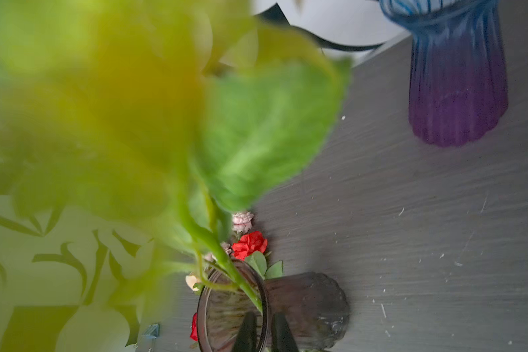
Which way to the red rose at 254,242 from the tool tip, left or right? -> Left
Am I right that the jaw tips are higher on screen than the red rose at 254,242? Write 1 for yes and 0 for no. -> 0
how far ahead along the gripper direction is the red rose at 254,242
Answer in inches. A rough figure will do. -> 12 in
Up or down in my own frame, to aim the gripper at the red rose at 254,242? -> Down
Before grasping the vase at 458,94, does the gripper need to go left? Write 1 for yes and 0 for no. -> 0
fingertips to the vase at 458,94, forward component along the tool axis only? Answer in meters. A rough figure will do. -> 0.20 m
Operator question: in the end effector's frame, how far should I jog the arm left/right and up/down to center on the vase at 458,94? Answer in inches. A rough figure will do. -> Right: 8 in, then up: 3 in
